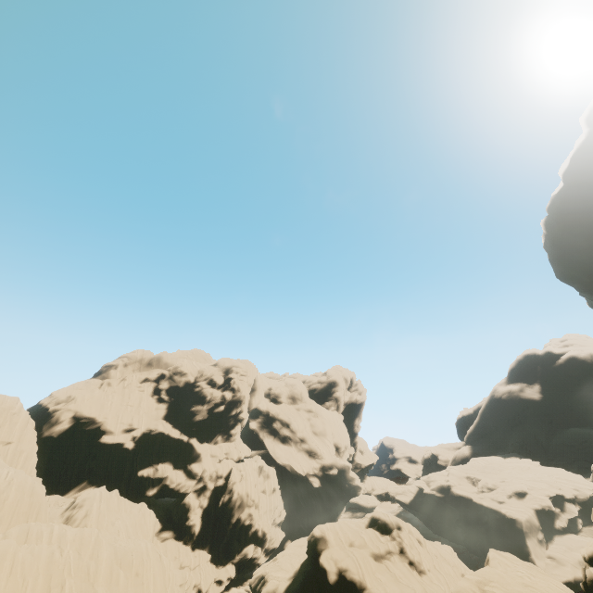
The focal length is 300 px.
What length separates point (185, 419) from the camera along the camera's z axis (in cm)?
5669

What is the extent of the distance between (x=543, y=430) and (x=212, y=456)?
268 feet

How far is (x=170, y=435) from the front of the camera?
53312 mm

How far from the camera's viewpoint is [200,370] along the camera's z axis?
68062mm

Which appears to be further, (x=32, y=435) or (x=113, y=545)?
(x=32, y=435)

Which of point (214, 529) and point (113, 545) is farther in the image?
point (214, 529)

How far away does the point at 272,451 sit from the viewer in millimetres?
70812

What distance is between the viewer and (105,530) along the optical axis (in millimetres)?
33844

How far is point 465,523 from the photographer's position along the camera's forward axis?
54.9 metres

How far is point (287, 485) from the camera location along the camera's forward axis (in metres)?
65.6

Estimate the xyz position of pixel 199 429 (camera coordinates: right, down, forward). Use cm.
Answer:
(-1843, 2531, 5644)

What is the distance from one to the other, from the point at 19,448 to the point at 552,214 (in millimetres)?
71864

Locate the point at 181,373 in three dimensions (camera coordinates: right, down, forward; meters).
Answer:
(-25.46, 17.08, 65.44)

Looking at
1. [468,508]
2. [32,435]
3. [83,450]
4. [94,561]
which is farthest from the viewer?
[468,508]

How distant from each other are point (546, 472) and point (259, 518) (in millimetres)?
56913

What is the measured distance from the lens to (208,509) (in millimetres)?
48156

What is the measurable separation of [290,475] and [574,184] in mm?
70653

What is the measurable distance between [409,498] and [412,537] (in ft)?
126

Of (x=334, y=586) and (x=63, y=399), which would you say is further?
(x=63, y=399)

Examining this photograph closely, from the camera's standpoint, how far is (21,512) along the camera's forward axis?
2961 centimetres

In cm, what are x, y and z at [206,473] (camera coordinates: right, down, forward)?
(-1539, 3022, 5050)

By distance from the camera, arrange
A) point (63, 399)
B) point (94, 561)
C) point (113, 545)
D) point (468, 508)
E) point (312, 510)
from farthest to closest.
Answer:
point (312, 510)
point (468, 508)
point (63, 399)
point (113, 545)
point (94, 561)

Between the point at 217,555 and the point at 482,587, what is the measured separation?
45520mm
